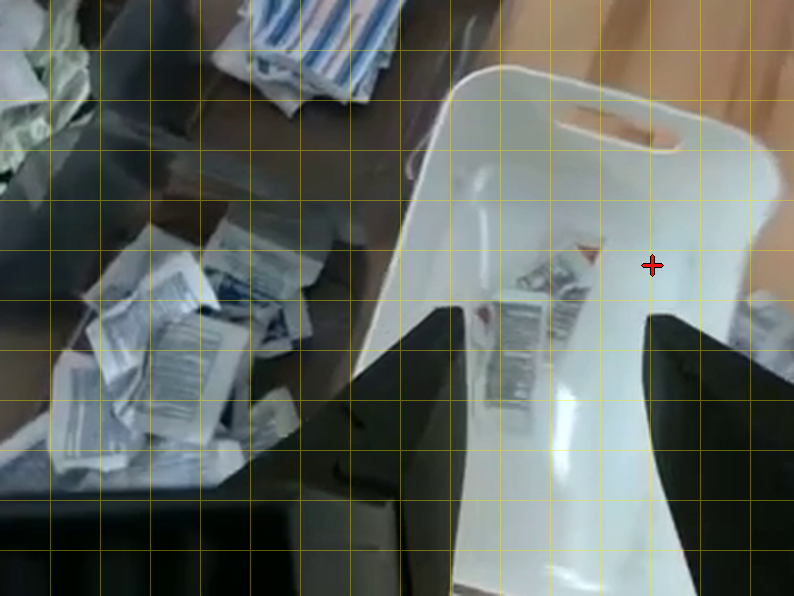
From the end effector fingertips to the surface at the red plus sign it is 26.1 cm.
